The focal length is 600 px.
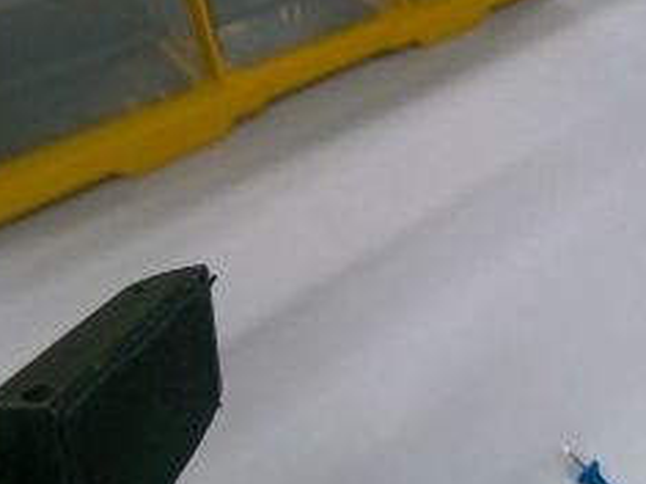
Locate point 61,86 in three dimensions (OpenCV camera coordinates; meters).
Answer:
(-0.112, -0.068, 0.284)

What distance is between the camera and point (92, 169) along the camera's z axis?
0.296 meters

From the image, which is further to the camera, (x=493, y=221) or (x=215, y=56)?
(x=215, y=56)

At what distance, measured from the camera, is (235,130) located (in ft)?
1.085

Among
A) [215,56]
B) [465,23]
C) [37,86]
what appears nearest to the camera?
[37,86]

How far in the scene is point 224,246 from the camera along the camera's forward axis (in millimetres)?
271

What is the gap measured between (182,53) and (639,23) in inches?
11.28

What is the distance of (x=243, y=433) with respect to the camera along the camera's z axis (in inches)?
8.18

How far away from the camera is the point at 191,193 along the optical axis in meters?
0.298

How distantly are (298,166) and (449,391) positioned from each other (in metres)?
0.144

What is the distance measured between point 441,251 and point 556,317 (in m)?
0.057

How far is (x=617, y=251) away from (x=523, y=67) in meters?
0.152

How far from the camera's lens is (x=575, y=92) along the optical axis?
1.061 ft

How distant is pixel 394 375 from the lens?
215 mm

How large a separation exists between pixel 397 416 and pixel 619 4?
1.128ft

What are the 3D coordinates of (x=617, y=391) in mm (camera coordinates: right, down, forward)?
(104, 53, 197)

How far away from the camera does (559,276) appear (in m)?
0.235

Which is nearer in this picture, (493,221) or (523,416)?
(523,416)

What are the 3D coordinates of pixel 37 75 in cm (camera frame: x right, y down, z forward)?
(-11.9, -7.0, 27.6)

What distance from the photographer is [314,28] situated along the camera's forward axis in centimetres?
33.9

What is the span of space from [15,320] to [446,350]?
6.74 inches

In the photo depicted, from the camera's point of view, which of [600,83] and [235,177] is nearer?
[235,177]

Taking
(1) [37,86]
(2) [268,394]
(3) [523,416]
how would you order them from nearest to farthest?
(3) [523,416] → (2) [268,394] → (1) [37,86]
